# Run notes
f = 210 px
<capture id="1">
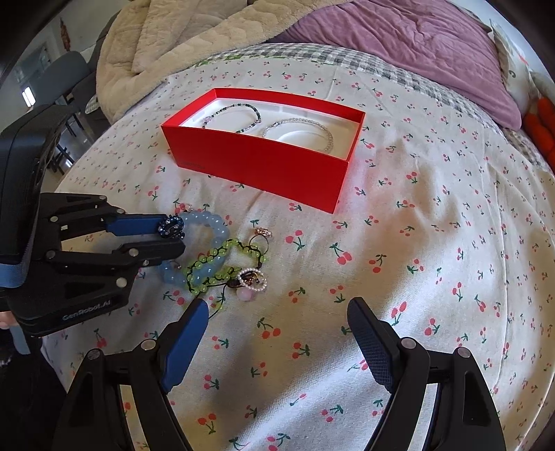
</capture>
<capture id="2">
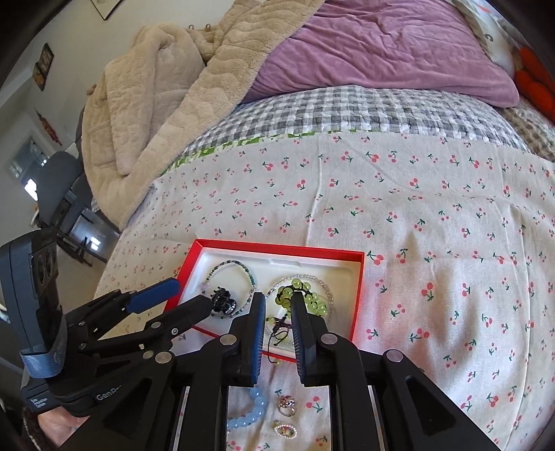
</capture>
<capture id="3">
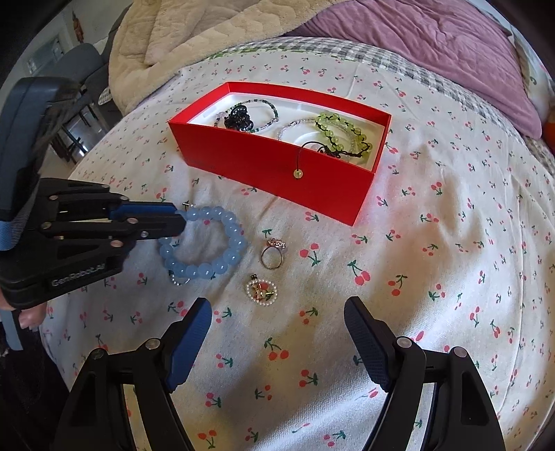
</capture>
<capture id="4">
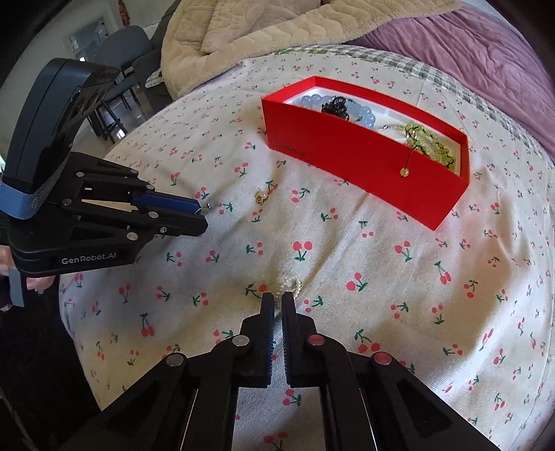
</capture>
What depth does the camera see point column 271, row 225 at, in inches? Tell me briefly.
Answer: Looks like 6.2 inches.
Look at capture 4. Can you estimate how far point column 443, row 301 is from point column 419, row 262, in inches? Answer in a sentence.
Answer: The distance is about 1.3 inches.
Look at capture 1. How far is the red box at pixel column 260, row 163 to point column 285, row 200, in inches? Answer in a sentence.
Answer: It comes to 1.5 inches.
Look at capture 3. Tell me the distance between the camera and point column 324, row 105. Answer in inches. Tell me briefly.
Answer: About 6.5 inches.
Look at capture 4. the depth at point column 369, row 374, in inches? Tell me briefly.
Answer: Estimated at 2.5 inches.
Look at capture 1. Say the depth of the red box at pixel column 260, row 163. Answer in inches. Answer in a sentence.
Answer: I'd estimate 6.2 inches.
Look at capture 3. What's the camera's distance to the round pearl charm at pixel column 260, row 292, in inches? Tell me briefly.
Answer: Depth: 5.5 inches.
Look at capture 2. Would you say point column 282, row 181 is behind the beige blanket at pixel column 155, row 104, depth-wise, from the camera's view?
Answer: No
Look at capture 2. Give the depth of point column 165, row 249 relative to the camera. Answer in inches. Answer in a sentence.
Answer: The camera is 12.6 inches from point column 165, row 249.
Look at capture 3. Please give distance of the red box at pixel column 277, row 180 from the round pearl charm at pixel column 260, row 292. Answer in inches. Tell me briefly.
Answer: Roughly 3.2 inches in a straight line.
